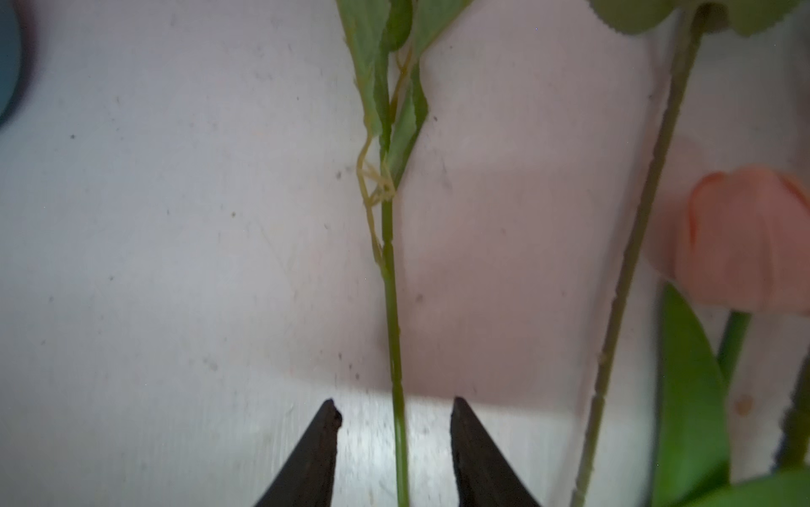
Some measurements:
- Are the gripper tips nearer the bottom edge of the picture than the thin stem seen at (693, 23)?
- Yes.
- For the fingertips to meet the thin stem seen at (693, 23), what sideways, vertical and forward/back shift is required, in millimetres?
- Right: 121 mm, then up: 114 mm, then forward: 79 mm.
